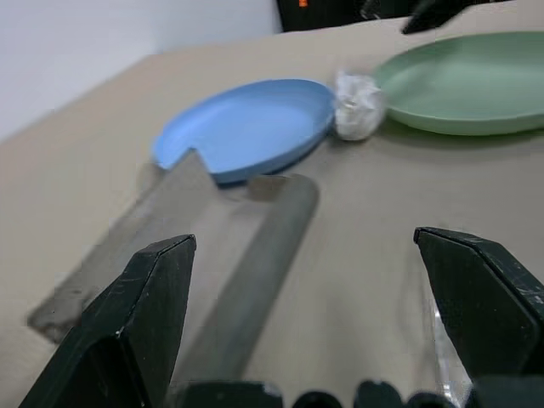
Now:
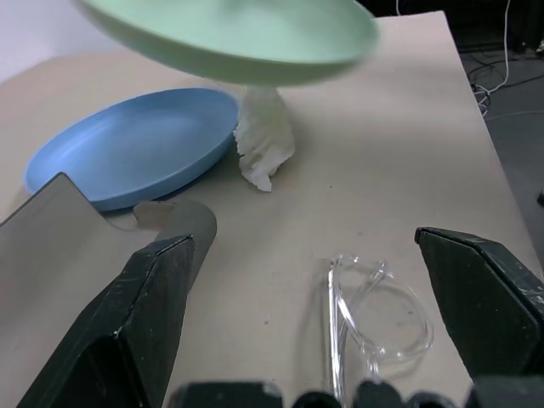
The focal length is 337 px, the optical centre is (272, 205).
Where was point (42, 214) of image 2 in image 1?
[175, 181]
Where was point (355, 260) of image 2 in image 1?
hidden
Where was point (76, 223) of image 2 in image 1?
[196, 192]
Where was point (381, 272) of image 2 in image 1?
hidden
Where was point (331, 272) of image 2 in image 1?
hidden
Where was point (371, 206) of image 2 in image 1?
[465, 193]
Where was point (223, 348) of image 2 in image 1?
[326, 303]
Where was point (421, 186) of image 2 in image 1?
[518, 176]
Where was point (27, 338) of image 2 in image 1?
hidden
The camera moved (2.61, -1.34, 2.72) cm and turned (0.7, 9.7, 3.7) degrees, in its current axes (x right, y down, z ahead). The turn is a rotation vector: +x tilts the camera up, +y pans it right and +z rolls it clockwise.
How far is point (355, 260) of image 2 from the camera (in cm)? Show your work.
In image 1: hidden, so can't triangulate
Depth ≈ 19.0 cm
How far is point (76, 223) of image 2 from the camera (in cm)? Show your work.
In image 1: (196, 192)
Lens distortion: small
Without the rotation = (196, 192) rotated by (-0.7, -9.7, -3.7) degrees = (133, 203)
Parallax in x = 133 − 76 = 57 px
Pixels from centre = 133 − 272 = -139 px
Depth = (focal length × move right − pixels from centre × move ahead) ÷ parallax = (337 × 2.61 − (-139) × 2.72) ÷ 57 = (879.57 − (-378.08)) ÷ 57 = 1257.65 ÷ 57 = 22.1 cm
